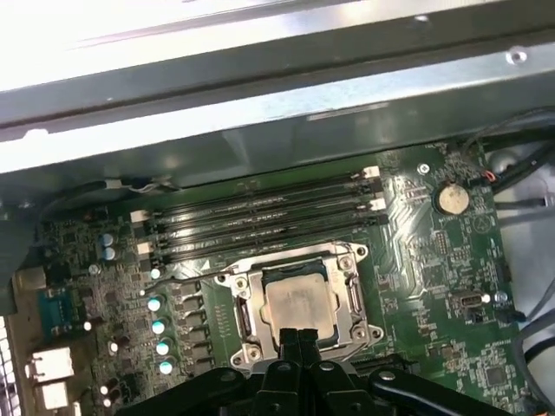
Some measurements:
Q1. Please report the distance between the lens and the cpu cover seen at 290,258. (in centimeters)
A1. Somewhere near 22.6 cm.

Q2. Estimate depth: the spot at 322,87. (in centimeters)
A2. It's 8.1 cm away.

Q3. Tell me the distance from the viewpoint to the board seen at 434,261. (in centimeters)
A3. Its depth is about 23.0 cm.

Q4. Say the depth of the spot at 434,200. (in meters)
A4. It's about 0.230 m away.

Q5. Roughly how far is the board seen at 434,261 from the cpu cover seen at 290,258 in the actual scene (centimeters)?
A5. Estimated: 9.6 cm.

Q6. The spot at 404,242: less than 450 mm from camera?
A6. yes

